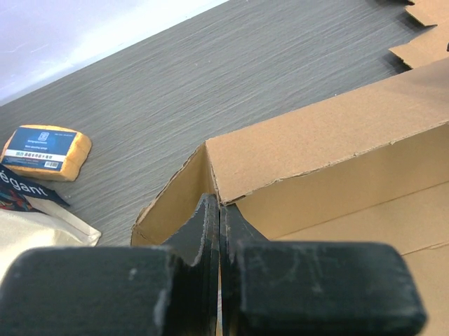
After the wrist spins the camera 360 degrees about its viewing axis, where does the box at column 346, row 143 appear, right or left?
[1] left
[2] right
2
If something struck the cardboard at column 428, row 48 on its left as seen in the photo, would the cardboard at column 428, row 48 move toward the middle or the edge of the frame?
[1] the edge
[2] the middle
1
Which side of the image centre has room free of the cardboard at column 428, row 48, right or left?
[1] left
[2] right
1
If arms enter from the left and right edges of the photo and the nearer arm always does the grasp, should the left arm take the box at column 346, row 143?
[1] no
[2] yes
1
